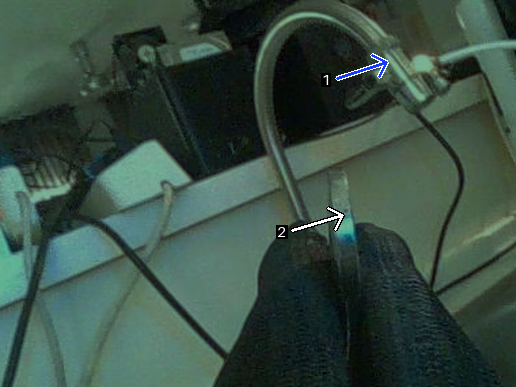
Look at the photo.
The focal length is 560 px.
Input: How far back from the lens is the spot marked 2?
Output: The range from the camera to the spot marked 2 is 8.2 cm.
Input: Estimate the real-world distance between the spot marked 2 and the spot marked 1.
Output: The 3D distance between the spot marked 2 and the spot marked 1 comes to 31.4 cm.
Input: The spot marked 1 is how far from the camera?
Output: The range from the camera to the spot marked 1 is 37.2 cm.
